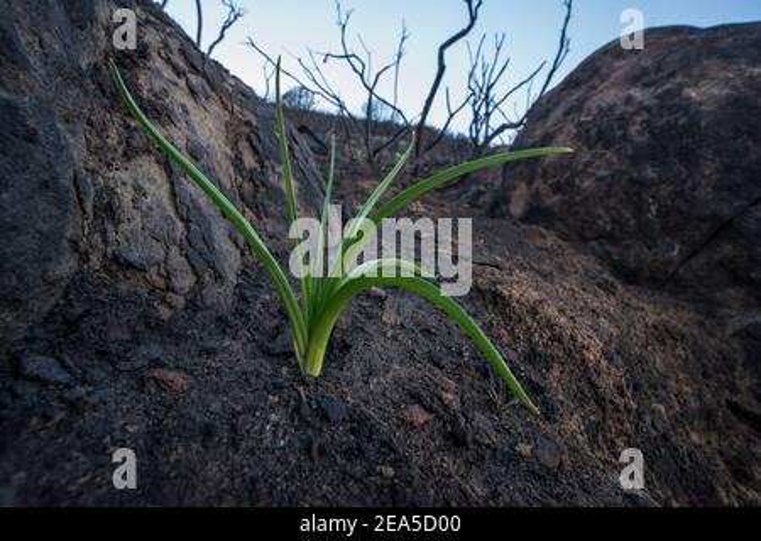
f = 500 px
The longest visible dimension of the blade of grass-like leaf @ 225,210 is 17.0 cm.
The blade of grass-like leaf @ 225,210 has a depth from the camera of 24.4 cm.
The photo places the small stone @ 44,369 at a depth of 23.1 cm.
